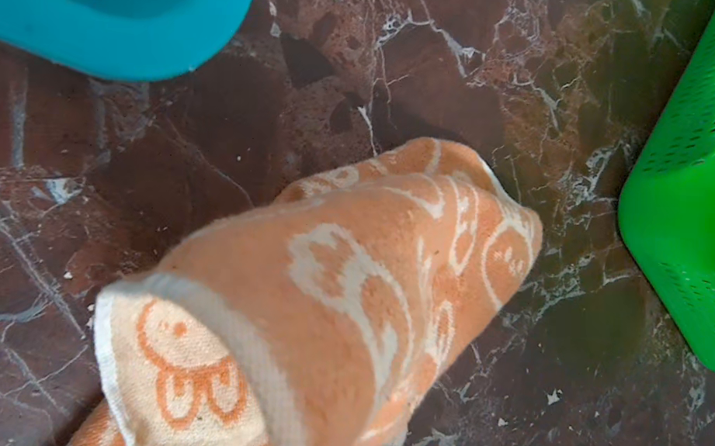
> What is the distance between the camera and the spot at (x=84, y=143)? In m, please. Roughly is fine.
~0.20 m.
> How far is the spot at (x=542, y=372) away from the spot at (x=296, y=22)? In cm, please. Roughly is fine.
~27 cm.
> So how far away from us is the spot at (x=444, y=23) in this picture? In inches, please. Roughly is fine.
~12 in.
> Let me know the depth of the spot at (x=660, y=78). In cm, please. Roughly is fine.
~44 cm.
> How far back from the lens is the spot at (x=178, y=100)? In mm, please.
~226 mm.
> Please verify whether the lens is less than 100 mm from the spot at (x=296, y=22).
Nope.
